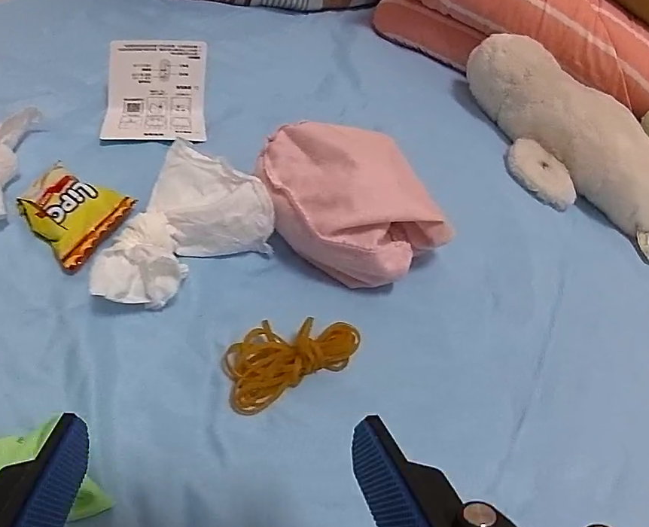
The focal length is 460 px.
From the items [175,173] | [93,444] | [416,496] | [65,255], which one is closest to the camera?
[416,496]

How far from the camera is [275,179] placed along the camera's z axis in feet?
0.90

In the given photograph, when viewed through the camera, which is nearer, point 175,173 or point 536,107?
point 175,173

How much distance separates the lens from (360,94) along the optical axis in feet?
1.53

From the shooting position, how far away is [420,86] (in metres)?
0.51

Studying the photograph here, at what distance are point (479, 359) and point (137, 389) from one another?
0.20 metres

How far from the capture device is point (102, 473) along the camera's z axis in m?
0.18

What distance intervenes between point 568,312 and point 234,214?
26.1 centimetres

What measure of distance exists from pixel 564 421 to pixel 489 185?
0.723 ft

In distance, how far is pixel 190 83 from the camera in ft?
1.28

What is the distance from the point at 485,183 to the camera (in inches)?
16.02

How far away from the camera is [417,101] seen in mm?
484

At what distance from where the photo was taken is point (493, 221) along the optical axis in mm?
372

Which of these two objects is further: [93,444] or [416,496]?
[93,444]

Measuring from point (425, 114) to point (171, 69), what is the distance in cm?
25.8

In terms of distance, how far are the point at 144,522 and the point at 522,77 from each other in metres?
0.50

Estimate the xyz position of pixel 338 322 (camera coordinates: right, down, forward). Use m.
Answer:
(0.009, 0.034, 0.273)

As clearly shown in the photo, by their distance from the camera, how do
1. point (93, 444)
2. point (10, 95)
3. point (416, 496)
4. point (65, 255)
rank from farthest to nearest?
point (10, 95), point (65, 255), point (93, 444), point (416, 496)

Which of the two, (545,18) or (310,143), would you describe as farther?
(545,18)

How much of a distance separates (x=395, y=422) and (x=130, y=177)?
9.83 inches

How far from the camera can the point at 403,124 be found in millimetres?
441

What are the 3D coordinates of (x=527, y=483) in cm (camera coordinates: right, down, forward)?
(12.6, 12.2, 23.2)

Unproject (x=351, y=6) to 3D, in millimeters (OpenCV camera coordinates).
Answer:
(64, -415, 674)
